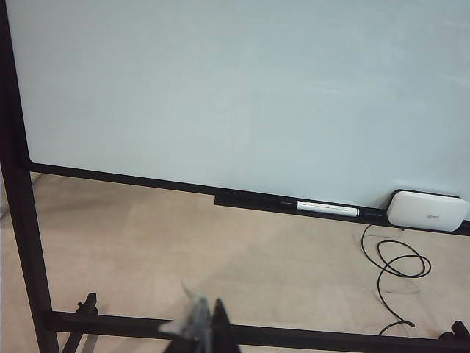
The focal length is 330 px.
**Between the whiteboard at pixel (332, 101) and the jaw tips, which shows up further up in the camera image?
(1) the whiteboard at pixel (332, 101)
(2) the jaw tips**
1

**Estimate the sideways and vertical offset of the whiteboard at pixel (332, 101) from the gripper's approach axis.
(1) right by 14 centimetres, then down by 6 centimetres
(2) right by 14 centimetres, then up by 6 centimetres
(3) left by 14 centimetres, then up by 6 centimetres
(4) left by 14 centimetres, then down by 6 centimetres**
1

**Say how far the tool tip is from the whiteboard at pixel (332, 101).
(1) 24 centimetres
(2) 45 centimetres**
2

